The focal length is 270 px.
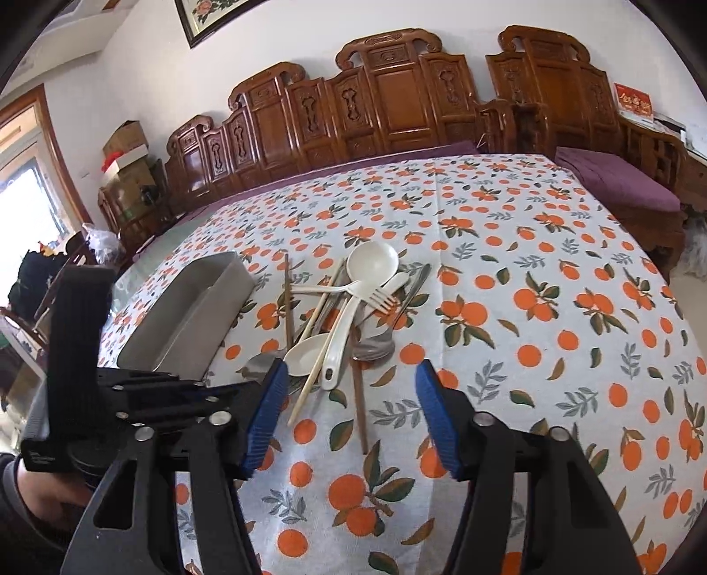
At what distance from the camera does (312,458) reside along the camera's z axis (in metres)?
0.169

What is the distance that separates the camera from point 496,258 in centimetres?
26.8

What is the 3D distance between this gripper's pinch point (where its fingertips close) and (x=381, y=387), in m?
0.080

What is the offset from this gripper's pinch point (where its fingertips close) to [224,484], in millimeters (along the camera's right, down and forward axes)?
(-32, 8, -81)

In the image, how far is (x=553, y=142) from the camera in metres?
0.500

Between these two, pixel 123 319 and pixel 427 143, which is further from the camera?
pixel 427 143

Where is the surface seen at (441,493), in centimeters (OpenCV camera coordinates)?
(5.4, 11.9, 12.8)

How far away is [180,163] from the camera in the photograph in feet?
5.037

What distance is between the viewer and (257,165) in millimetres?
1394

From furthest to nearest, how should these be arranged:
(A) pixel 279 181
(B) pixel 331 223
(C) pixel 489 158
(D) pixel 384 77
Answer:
(A) pixel 279 181 → (D) pixel 384 77 → (C) pixel 489 158 → (B) pixel 331 223

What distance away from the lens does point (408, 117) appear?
3.430 ft

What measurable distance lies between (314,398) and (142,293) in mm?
578

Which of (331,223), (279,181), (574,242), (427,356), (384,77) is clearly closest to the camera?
(427,356)

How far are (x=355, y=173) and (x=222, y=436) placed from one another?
26.80 inches

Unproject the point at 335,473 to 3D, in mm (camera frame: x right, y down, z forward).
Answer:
(-11, 119, 157)

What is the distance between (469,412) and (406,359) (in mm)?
134

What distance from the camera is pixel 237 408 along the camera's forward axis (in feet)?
0.263

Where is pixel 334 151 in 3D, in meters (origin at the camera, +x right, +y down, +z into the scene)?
(-0.088, -0.742, 1.237)

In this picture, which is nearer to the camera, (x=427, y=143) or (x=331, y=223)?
(x=331, y=223)

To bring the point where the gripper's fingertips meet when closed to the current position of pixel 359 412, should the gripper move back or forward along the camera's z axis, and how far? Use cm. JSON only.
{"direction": "forward", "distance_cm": 6.0}

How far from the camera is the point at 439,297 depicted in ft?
0.825

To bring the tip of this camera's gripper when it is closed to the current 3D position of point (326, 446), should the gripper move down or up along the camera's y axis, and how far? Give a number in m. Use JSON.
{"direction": "down", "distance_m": 0.069}

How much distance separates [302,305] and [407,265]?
126 mm

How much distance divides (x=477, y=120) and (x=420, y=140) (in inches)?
11.59

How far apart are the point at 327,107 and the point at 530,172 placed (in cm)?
111.0

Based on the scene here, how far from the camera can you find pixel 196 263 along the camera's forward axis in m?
0.372

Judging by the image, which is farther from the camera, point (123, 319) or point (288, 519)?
point (123, 319)
